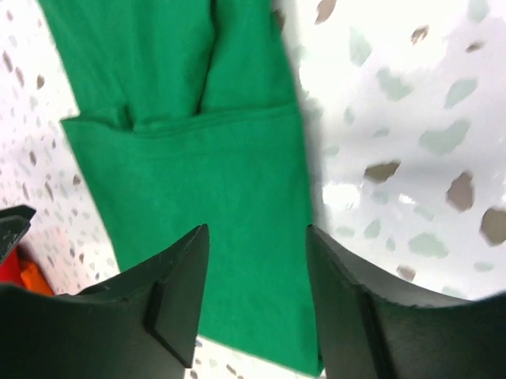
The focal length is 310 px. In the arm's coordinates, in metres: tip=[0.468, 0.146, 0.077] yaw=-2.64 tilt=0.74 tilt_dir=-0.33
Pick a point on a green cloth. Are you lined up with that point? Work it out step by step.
Green cloth: pixel (185, 136)
Spot straight below the gripper: (305, 195)
Error right in the image ≈ -0.083 m
Error up in the image ≈ 0.032 m
Image right, in the arm's axes = (cos(yaw), sin(yaw)) = (cos(-2.64), sin(-2.64)) = (-0.877, -0.481)
Image up, in the arm's axes = (-sin(yaw), cos(yaw)) = (0.481, -0.877)
Move = error right × image right + error up × image up = -0.083 × (-0.877, -0.481) + 0.032 × (0.481, -0.877) = (0.088, 0.012) m
Target = tip + move = (0.468, 0.146) + (0.088, 0.012) = (0.556, 0.158) m
Distance to move = √(0.088² + 0.012²) = 0.089 m
Lined up (within 0.02 m)? 0.089 ≥ 0.02, so no
